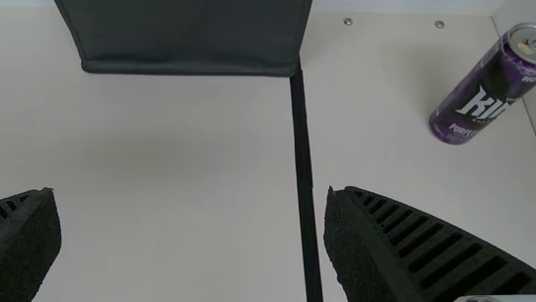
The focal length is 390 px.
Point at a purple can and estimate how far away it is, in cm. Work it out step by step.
Pixel: (485, 92)
Edge pixels: (473, 67), (511, 105)
Size in the image = sqrt((511 - 473)^2 + (105 - 67)^2) = 54 px
Real size ≈ 5.6 cm
Depth = focal length * real size / size in the image = 390 * 5.6 / 54 = 40.4 cm
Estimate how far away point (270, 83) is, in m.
0.535
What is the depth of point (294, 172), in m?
0.479
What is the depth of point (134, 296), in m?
0.414
